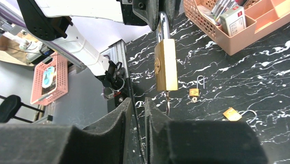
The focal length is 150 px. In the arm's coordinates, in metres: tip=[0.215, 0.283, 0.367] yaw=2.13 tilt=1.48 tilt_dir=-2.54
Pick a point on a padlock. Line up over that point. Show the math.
Padlock: at (166, 68)
Spot straight below the gripper: (198, 152)
Error right in the picture ~ 0.042 m (as if seen from straight overhead; perspective puts the point's pixel left of the landing spot)
Error up in the picture ~ 0.002 m
Picture right, in the arm's axes = (cos(yaw), sin(yaw)) = (cos(2.13), sin(2.13)) = (-0.531, 0.848)
Picture up, in the arm's axes = (-sin(yaw), cos(yaw)) = (-0.848, -0.531)
Move = error right * picture right + error up * picture up = 0.042 * (-0.531, 0.848) + 0.002 * (-0.848, -0.531) = (-0.024, 0.035) m
Target = tip + move = (0.215, 0.283) + (-0.024, 0.035) = (0.191, 0.318) m
Distance to move = sqrt((-0.024)**2 + 0.035**2) = 0.042 m
Lined up to begin with (within 0.02 m)? 0.042 >= 0.02, so no
